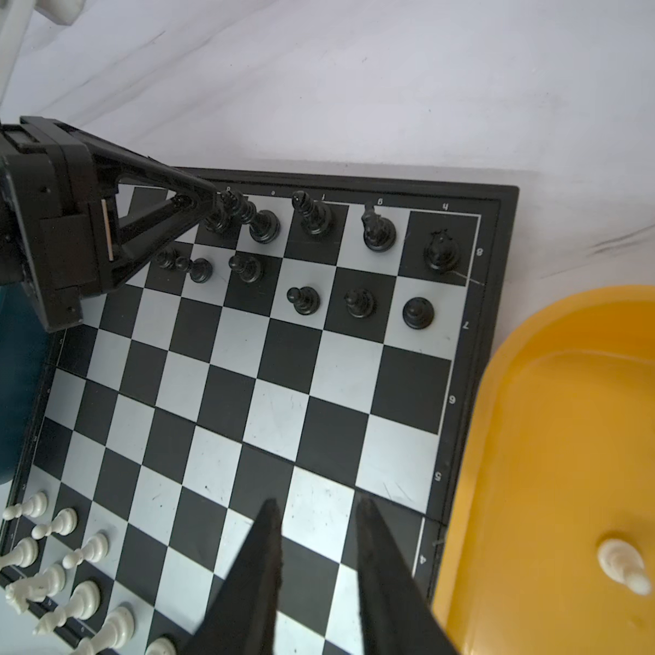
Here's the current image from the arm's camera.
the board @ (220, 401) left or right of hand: Left.
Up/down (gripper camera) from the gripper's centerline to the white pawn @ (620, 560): Down.
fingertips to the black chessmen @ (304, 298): 125 millimetres.
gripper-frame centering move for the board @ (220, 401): Left 56 millimetres / down 63 millimetres.
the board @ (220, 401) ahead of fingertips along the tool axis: 119 millimetres.
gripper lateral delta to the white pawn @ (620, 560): Right 131 millimetres.
